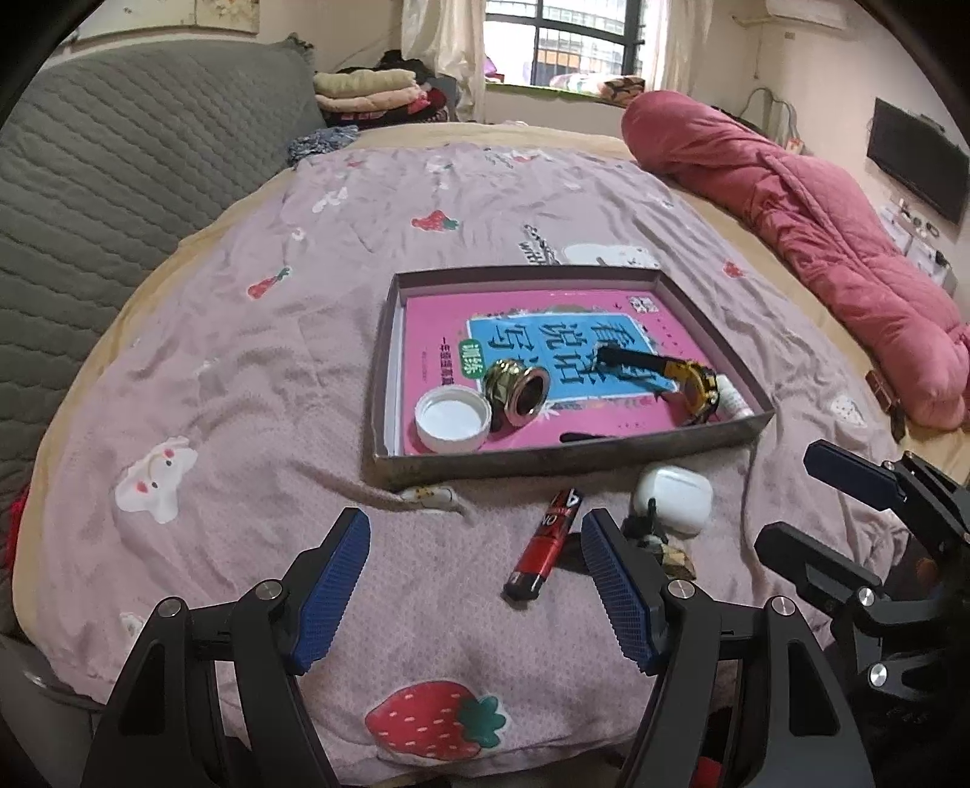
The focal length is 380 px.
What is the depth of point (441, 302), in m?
0.367
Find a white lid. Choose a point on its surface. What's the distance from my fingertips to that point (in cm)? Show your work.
Where the fingertips would meet: at (478, 513), depth ≈ 13.1 cm
White lid: at (453, 417), depth ≈ 25.5 cm
Ahead = object depth - fingertip depth = 25.5 - 13.1 = 12.4 cm
Right of the fingertips ≈ -1.7 cm
Down from the fingertips ≈ -3.4 cm
Distance = √(ahead² + right² + down²) = √(12.4² + (-1.7)² + (-3.4)²) = 13.0 cm
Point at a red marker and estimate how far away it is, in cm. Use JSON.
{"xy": [544, 548], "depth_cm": 20.2}
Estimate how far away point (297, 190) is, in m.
0.580
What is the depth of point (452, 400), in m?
0.266
